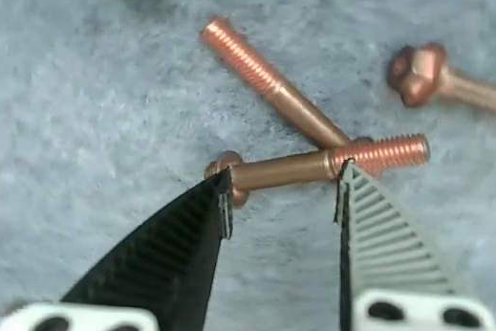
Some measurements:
[request] Before I go further, how long is the copper-coloured threaded metal bolt located at [219, 35]? I need it in cm. Answer in JSON.
[reply] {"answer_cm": 5.9}
[request] Distance of the copper-coloured threaded metal bolt located at [219, 35] relative to the copper bolt located at [420, 75]? I need it in cm. Answer in JSON.
[reply] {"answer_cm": 6.3}
[request] i need the depth for the copper bolt located at [420, 75]
I need it in cm. Answer in JSON.
[reply] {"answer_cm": 13.0}
